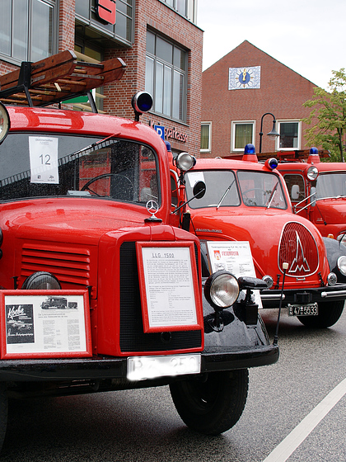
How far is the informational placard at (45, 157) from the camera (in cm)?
464.8
